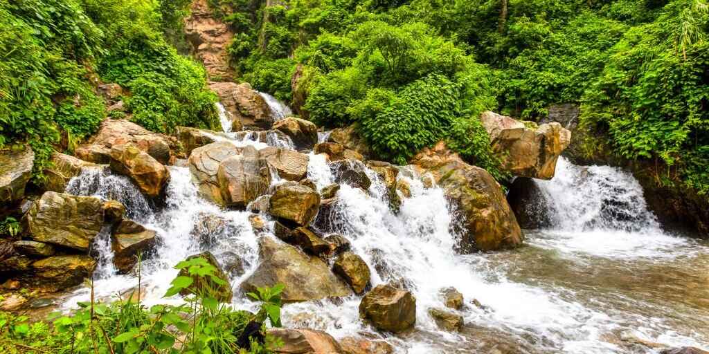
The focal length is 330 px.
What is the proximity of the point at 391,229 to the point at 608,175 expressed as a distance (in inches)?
315

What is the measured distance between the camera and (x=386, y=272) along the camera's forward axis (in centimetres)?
668

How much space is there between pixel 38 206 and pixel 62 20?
5697 mm

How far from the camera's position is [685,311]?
5539mm

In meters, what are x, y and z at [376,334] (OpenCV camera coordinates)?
(0.31, 2.27, 4.71)

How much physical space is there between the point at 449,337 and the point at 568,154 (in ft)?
33.9

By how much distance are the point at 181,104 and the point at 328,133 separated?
5349 mm

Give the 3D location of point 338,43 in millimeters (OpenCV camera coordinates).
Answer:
(-848, -6982, 17062)

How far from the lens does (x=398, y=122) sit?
11.0 meters

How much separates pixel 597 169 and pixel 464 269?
7.34 metres

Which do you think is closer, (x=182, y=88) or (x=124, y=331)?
(x=124, y=331)

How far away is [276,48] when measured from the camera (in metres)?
23.2

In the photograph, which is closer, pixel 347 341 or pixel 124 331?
pixel 124 331

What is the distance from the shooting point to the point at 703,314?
5457 millimetres

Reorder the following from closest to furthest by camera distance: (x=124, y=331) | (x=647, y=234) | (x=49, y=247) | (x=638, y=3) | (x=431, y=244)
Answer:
(x=124, y=331) < (x=49, y=247) < (x=431, y=244) < (x=647, y=234) < (x=638, y=3)

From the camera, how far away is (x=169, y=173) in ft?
24.8

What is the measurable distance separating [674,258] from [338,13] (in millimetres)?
20131

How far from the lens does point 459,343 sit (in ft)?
15.2

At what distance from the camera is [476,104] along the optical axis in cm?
1198

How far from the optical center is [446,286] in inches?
256

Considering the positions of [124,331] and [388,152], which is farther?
[388,152]

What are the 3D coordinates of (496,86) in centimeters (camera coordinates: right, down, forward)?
(631, -406, 1459)

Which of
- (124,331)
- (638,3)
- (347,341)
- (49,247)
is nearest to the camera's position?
(124,331)
